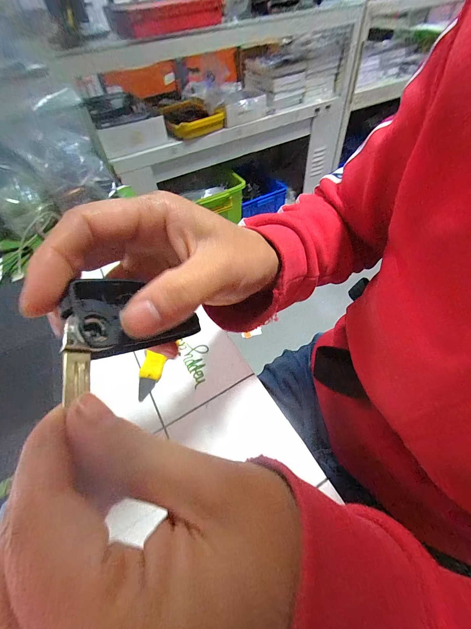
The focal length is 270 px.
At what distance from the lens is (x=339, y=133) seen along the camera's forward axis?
1429 mm

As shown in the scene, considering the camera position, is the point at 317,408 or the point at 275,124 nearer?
the point at 317,408

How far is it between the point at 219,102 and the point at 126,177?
0.50 m

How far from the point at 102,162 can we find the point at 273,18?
937 mm

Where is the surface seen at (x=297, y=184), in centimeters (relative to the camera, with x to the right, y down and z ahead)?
(35.5, -74.7, 154.4)

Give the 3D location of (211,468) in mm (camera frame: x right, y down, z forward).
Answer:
(-7, 45, 79)

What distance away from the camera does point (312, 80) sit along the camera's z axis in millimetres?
1192

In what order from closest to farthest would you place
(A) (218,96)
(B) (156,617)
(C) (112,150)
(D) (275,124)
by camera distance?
(B) (156,617) < (C) (112,150) < (A) (218,96) < (D) (275,124)

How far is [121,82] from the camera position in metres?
1.16

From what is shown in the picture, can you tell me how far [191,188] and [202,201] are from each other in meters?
0.12

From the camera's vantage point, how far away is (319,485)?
0.731 ft

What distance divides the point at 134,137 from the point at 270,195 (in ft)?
2.53

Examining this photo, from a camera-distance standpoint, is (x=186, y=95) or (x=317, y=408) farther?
(x=186, y=95)

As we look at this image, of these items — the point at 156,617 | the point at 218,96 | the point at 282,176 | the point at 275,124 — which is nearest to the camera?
the point at 156,617

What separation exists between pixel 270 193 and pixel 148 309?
1.55 m

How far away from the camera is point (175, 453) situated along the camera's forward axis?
8.2 centimetres

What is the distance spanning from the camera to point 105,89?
46.22 inches

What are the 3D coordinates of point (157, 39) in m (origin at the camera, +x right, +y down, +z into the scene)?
(-0.240, -0.840, 0.818)

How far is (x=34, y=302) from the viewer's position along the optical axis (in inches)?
3.75

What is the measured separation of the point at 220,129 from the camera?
108.3cm

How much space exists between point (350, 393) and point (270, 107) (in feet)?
4.30

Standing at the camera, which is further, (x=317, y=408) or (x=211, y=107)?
(x=211, y=107)

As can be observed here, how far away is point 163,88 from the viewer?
1.41 m
